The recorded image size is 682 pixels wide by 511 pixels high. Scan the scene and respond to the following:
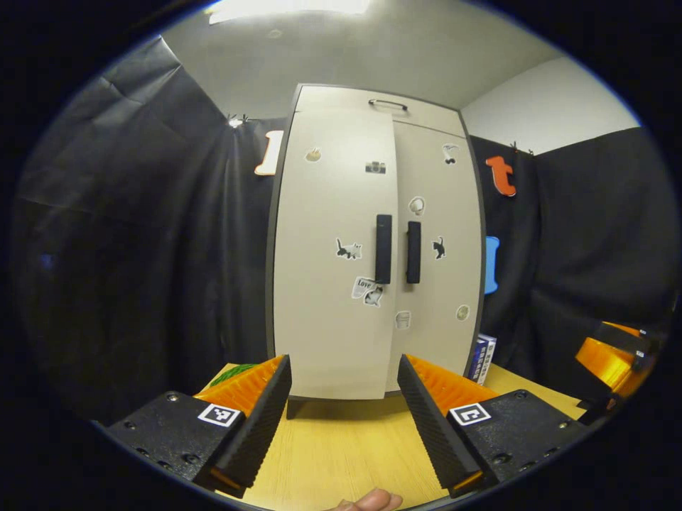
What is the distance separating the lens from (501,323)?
0.860 meters

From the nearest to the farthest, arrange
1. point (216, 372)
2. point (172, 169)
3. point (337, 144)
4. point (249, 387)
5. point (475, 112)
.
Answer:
point (249, 387)
point (337, 144)
point (172, 169)
point (216, 372)
point (475, 112)

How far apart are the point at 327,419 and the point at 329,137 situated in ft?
2.627

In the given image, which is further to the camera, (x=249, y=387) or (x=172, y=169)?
(x=172, y=169)

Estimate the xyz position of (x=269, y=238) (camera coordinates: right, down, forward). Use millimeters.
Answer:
(-148, -41, 452)

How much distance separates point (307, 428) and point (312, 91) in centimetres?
106.2

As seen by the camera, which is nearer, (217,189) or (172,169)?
(172,169)

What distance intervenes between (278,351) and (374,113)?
26.19 inches

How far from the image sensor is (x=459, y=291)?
48.6 centimetres

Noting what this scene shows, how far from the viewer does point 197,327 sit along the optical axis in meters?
0.767

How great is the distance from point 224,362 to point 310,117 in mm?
1129

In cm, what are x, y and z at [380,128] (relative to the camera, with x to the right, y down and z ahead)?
(9.2, -34.2, 45.6)

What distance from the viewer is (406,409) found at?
51.3cm

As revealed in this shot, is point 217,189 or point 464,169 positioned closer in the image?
point 464,169

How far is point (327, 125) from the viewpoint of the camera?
1.499ft

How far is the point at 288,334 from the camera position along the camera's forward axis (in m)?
0.420

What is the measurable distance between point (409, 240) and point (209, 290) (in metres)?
0.853

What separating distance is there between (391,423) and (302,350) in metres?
0.368

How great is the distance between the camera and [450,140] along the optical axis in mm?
519

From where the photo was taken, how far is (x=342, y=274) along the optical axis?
16.83 inches

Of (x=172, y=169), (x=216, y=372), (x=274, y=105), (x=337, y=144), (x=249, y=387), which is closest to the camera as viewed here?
(x=249, y=387)

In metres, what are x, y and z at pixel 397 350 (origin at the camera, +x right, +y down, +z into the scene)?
(0.128, 0.247, 0.464)

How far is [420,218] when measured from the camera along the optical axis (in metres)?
0.486
